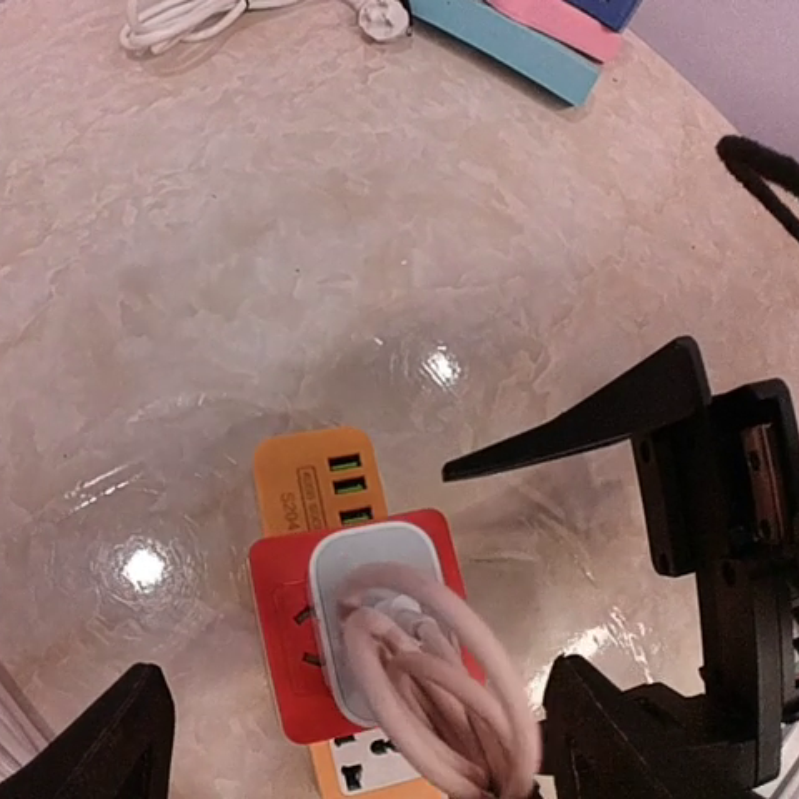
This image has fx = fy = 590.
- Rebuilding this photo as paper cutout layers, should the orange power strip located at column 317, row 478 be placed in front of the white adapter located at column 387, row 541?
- No.
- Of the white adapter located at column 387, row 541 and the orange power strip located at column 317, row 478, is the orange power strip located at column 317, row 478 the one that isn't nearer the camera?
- Yes.
